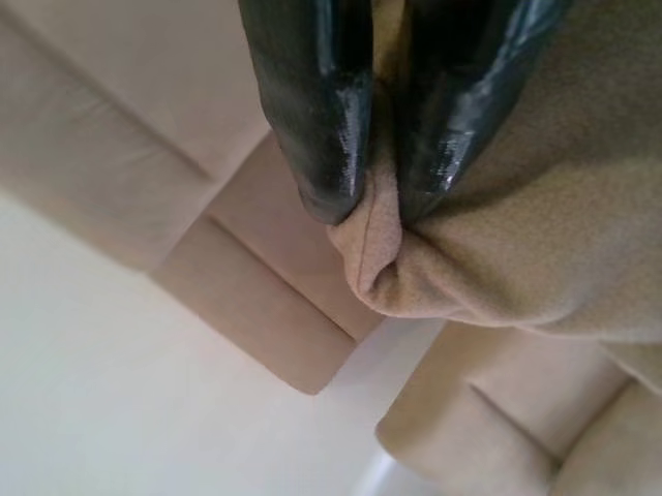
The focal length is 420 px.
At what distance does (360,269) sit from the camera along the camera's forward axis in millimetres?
90

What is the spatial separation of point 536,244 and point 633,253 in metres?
0.020

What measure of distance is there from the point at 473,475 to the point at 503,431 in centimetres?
12.0

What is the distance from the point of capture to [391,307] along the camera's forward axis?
0.097 metres

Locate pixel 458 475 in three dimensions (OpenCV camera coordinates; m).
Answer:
(0.281, 0.512, 0.918)

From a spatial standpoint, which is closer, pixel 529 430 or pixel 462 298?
pixel 462 298

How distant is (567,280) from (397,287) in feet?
0.124

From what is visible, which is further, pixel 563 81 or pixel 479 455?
pixel 479 455

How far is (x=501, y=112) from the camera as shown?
0.061m

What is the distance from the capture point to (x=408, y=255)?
0.309ft

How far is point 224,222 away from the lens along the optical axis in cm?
83.2

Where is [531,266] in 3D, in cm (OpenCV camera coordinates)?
(4.5, 0.5, 9.3)

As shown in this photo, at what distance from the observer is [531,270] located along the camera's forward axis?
0.094 meters

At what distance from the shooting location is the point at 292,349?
88.0 centimetres

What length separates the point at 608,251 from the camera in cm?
9.1

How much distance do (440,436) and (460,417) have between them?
63 mm

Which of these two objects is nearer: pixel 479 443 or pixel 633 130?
pixel 633 130

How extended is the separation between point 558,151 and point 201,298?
0.844 metres

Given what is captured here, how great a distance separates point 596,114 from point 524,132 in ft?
0.042

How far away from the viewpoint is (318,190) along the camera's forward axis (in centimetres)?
7.5

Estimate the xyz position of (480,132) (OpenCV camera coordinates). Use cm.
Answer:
(2.2, -1.7, 6.2)
